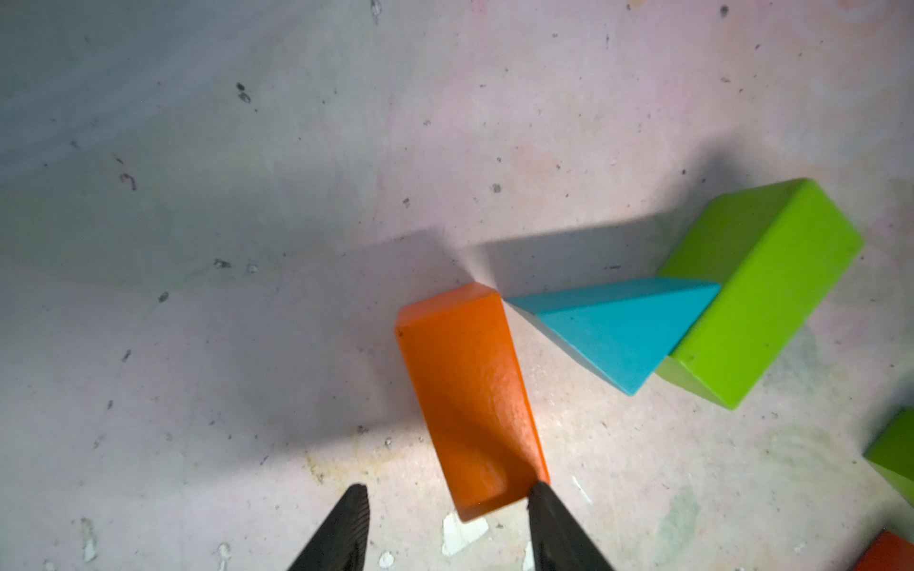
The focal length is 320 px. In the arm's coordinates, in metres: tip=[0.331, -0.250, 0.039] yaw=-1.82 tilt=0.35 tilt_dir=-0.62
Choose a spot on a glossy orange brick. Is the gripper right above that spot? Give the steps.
Glossy orange brick: pixel (496, 474)
Spot straight below the gripper: (449, 481)
Error right in the picture ≈ 0.012 m
Error up in the picture ≈ 0.005 m
Picture right, in the arm's axes = (cos(yaw), sin(yaw)) = (cos(-1.82), sin(-1.82)) = (-0.247, -0.969)
Picture up, in the arm's axes = (-sin(yaw), cos(yaw)) = (0.969, -0.247)
Move = error right * picture right + error up * picture up = 0.012 * (-0.247, -0.969) + 0.005 * (0.969, -0.247) = (0.002, -0.013) m
Goal = tip + move = (0.331, -0.250) + (0.002, -0.013) = (0.333, -0.263) m
Length of the move = sqrt(0.002^2 + (-0.013)^2) = 0.013 m
Lined up (within 0.02 m)? 0.013 < 0.02, so yes
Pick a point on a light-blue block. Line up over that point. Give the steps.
Light-blue block: pixel (617, 326)
Spot straight below the gripper: (449, 481)
Error right in the picture ≈ 0.047 m
Error up in the picture ≈ 0.044 m
Picture right, in the arm's axes = (cos(yaw), sin(yaw)) = (cos(-1.82), sin(-1.82)) = (-0.247, -0.969)
Picture up, in the arm's axes = (-sin(yaw), cos(yaw)) = (0.969, -0.247)
Move = error right * picture right + error up * picture up = 0.047 * (-0.247, -0.969) + 0.044 * (0.969, -0.247) = (0.031, -0.056) m
Goal = tip + move = (0.331, -0.250) + (0.031, -0.056) = (0.362, -0.306) m
Length of the move = sqrt(0.031^2 + (-0.056)^2) = 0.064 m
Lined up before the move (within 0.02 m)? 0.064 >= 0.02, so no
